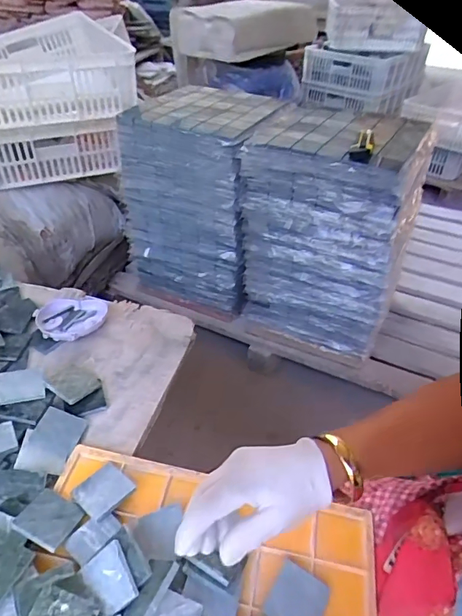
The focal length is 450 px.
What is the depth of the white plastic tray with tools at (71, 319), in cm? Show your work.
Endpoints: (35, 322), (106, 317)
True size ≈ 10.6 cm
Apparent size = √((106 − 35)² + (322 − 317)²) = 71 px
Distance from the camera = focal length × true size ÷ apparent size = 450 × 10.6 ÷ 71 = 67.2 cm
